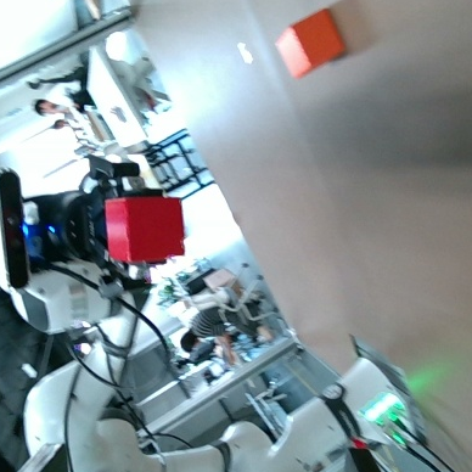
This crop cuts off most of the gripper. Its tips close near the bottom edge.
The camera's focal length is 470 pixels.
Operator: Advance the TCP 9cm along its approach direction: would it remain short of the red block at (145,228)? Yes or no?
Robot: Yes
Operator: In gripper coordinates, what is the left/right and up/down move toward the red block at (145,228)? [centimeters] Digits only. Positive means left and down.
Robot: +6.4, -8.1
